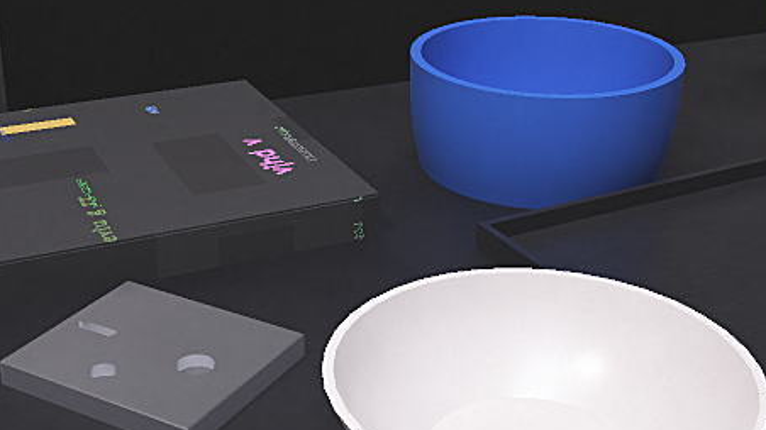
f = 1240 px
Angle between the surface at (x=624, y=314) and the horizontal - 62°
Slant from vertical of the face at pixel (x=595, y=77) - 5°
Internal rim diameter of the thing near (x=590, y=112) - 113 mm
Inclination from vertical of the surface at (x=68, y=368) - 90°
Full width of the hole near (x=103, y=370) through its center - 9 mm
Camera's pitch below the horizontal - 25°
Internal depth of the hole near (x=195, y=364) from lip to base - 4 mm
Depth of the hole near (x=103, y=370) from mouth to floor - 5 mm
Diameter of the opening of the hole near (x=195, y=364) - 12 mm
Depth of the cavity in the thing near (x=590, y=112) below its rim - 44 mm
